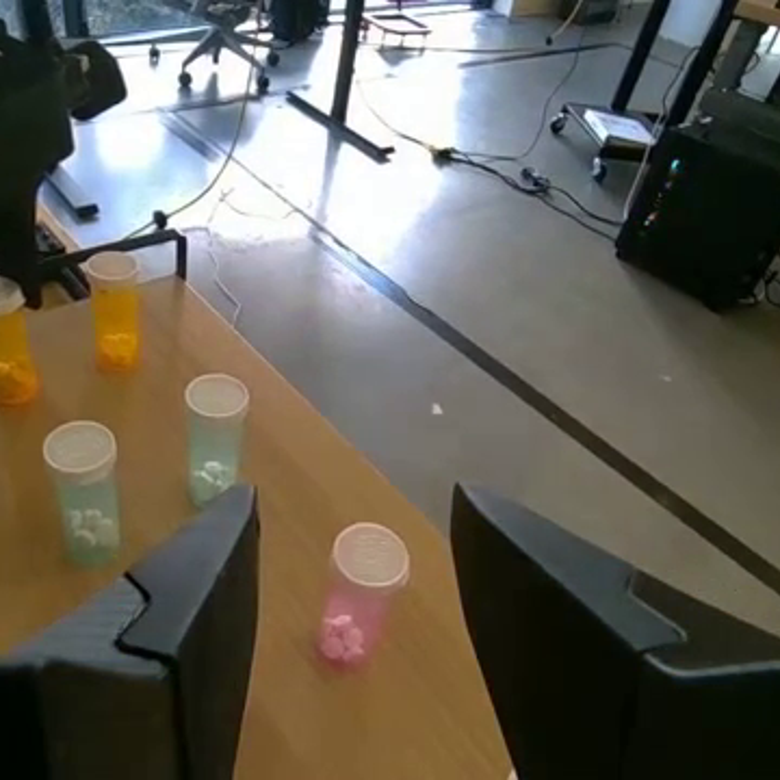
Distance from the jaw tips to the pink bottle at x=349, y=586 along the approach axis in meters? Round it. 0.10 m.
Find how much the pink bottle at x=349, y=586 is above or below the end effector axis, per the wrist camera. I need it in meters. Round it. 0.09 m down.
